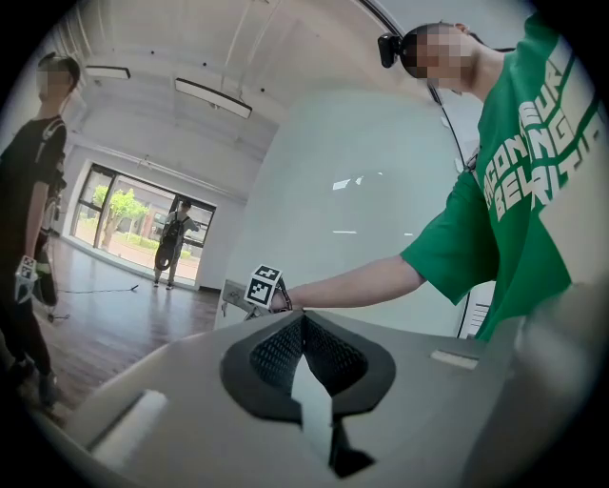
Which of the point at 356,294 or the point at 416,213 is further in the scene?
the point at 416,213

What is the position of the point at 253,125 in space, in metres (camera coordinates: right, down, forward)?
(-1.095, -2.463, 2.439)

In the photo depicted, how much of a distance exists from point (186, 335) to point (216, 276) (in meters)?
1.702

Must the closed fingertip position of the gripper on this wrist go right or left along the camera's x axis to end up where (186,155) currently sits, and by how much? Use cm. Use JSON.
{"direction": "left", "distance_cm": 255.3}

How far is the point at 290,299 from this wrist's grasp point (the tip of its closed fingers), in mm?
262

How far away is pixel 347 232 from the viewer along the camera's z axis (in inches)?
27.98

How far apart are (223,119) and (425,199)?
3778 millimetres

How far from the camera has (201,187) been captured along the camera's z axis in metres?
2.604

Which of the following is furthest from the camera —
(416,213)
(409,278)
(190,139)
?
(190,139)

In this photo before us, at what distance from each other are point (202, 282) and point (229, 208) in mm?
1728

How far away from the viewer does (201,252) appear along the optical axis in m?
2.764

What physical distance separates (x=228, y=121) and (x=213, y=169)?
110.8 centimetres

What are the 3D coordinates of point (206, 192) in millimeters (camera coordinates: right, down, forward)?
(-2144, -1088, 2675)

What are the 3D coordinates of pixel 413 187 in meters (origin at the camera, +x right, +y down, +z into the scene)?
(0.516, -0.262, 0.568)

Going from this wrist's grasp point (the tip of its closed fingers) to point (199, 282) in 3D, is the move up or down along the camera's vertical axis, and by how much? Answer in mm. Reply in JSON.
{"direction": "down", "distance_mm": 811}

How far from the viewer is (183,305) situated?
69.56 inches

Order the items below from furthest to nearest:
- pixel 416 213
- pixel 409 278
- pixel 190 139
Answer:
1. pixel 190 139
2. pixel 416 213
3. pixel 409 278

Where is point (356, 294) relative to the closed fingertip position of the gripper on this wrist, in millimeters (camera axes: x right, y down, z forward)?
(106, 63, 192)

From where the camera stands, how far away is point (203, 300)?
2.203m

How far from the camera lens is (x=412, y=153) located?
0.575m

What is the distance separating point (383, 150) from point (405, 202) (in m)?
0.340

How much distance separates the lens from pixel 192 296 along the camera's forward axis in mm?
2176

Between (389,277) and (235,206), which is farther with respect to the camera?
(235,206)

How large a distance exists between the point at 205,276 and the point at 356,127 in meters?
3.453

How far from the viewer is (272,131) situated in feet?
8.438

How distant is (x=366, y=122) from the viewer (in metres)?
0.729

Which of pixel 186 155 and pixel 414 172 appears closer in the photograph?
pixel 414 172
